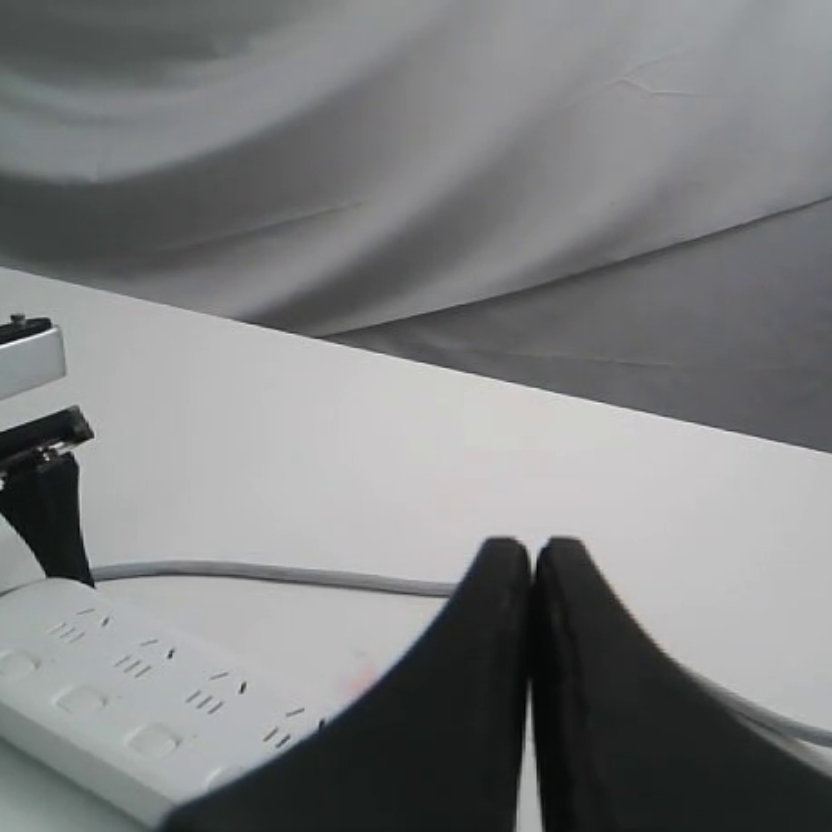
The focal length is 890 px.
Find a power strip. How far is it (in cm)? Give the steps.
Position in the image: (145, 715)
Endpoints: (72, 780), (164, 624)
Apparent size = √((164 - 72)² + (780 - 624)²) = 181 px
True size ≈ 7.6 cm
Distance = focal length × true size / apparent size = 890 × 7.6 / 181 = 37.4 cm
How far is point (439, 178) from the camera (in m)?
1.255
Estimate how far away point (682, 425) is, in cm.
72.3
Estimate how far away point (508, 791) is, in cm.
6.2
